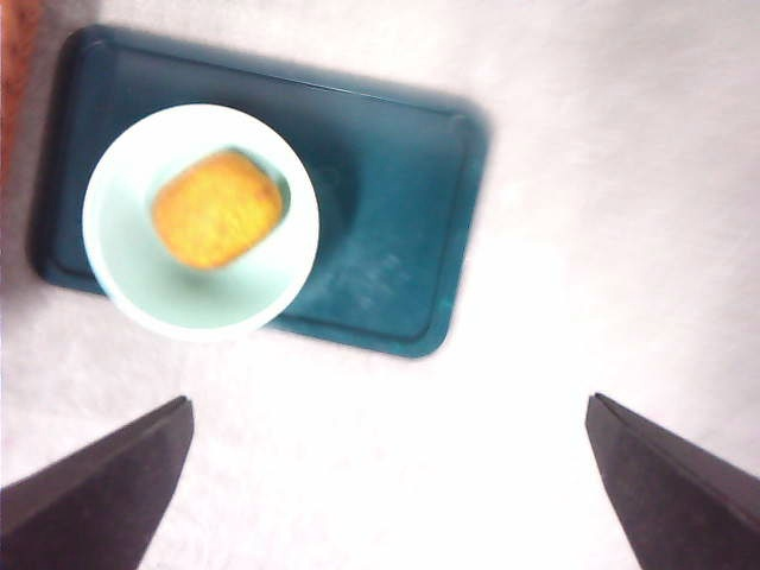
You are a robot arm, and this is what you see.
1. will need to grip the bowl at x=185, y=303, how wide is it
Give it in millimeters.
121 millimeters
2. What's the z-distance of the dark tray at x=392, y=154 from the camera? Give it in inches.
13.1 inches
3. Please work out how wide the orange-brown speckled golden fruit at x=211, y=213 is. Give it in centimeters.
6.9 centimeters
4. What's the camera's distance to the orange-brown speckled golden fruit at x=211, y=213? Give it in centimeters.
29.4 centimeters
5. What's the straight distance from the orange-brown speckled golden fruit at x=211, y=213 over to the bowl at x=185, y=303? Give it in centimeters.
5.4 centimeters
